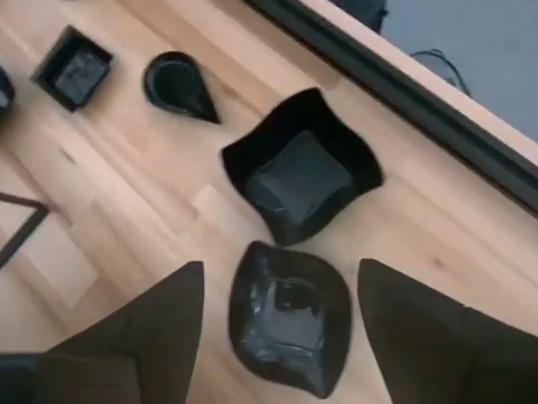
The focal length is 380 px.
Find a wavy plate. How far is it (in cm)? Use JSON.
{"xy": [289, 316], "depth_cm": 26.2}
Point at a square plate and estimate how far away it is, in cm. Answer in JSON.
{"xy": [300, 172], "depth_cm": 28.7}
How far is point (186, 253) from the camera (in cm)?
30.3
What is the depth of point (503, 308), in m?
0.249
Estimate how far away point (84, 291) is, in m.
0.319
